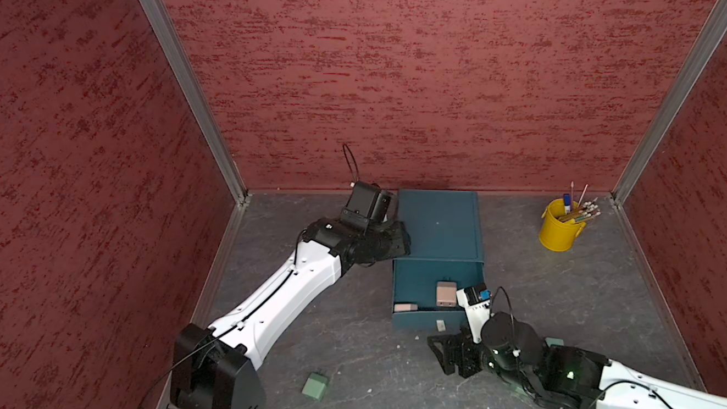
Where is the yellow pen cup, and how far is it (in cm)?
(557, 235), 105.9 cm
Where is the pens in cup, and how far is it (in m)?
(581, 209), 0.973 m
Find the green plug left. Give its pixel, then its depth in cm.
(316, 386), 84.2 cm
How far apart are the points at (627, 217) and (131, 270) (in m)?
1.317
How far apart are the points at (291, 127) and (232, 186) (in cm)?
29.7
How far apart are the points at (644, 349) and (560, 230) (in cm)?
33.5
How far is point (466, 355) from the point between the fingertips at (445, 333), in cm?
10.6
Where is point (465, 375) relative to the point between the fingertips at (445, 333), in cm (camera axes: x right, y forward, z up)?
2.4, -10.3, -4.1
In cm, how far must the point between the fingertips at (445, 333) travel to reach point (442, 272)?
15.7
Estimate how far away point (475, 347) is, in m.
0.651
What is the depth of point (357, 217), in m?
0.631
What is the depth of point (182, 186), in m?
0.965
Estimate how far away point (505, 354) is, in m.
0.547
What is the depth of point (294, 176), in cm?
122.2
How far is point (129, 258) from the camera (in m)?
0.791
